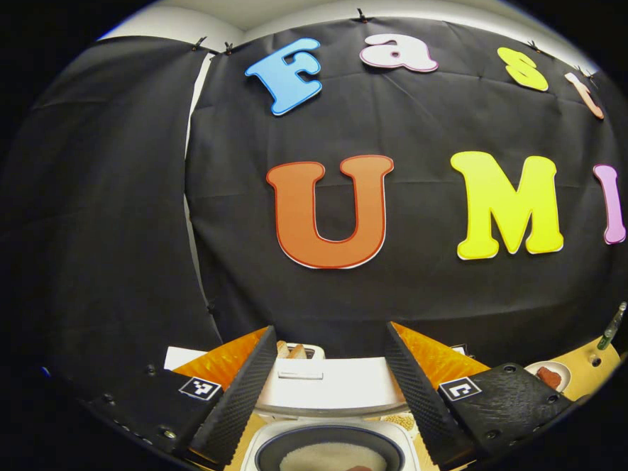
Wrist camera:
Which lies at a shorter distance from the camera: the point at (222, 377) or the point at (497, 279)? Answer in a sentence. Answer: Of the point at (222, 377) and the point at (497, 279), nearest the camera position is the point at (222, 377).
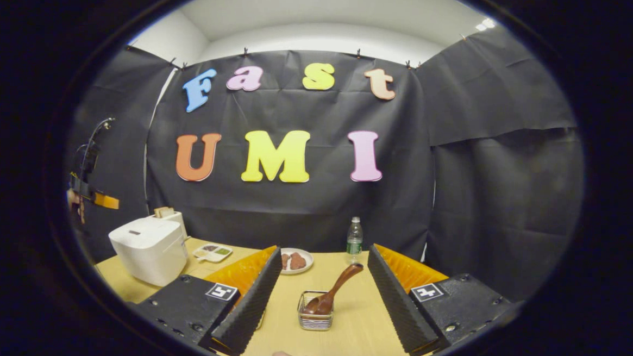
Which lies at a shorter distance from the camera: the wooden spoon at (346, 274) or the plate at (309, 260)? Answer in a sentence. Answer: Of the wooden spoon at (346, 274) and the plate at (309, 260), nearest the camera position is the wooden spoon.
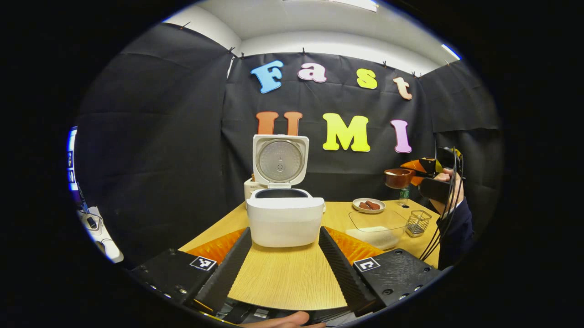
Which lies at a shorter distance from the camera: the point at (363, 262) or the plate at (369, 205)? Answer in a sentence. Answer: Of the point at (363, 262) and the plate at (369, 205), nearest the camera position is the point at (363, 262).
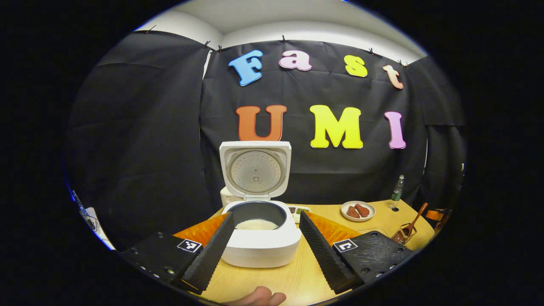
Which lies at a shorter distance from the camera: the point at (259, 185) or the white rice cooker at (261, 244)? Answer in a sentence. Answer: Of the point at (259, 185) and the white rice cooker at (261, 244), nearest the camera position is the white rice cooker at (261, 244).
